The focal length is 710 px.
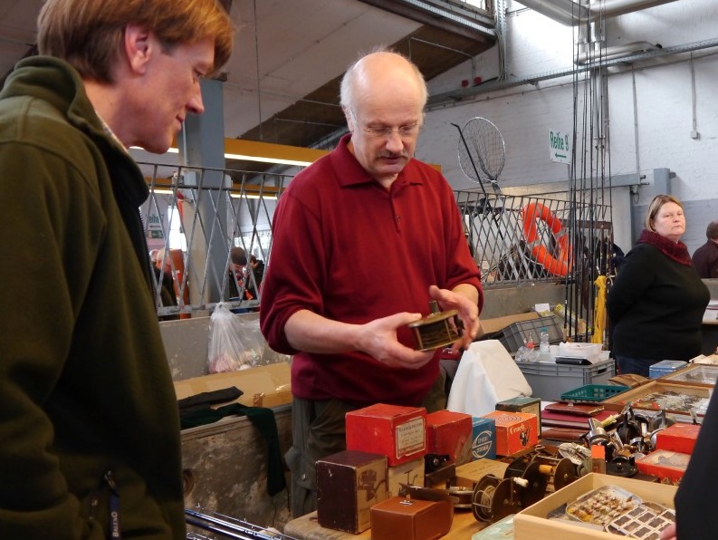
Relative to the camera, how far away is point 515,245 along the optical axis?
19.1 ft

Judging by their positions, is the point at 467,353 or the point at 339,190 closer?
the point at 339,190

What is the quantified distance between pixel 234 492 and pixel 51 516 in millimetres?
2004

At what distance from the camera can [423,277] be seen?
5.46ft

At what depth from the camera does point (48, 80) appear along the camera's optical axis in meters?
0.79

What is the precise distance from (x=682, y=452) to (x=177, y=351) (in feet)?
7.54

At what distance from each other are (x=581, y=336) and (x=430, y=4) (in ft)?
19.0

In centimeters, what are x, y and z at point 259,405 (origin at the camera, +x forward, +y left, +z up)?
(299, 42, -57)

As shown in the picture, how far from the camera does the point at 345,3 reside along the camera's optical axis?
335 inches

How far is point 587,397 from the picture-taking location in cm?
206

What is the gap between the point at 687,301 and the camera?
3.38m

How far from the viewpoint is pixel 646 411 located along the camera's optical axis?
5.98 feet

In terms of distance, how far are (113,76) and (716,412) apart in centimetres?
76

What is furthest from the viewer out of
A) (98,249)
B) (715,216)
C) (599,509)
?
(715,216)

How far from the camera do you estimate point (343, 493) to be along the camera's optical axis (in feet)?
3.88

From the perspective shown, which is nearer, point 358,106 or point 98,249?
point 98,249

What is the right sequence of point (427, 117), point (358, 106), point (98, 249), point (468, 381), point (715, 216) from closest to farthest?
point (98, 249) < point (358, 106) < point (468, 381) < point (715, 216) < point (427, 117)

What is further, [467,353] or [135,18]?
[467,353]

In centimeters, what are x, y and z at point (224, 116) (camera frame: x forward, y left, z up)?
(1041, 197, 226)

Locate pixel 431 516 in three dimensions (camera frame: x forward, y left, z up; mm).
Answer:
(1114, -114, -389)

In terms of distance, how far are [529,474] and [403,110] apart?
811 millimetres

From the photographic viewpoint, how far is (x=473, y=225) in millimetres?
5559

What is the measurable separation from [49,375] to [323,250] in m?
0.90
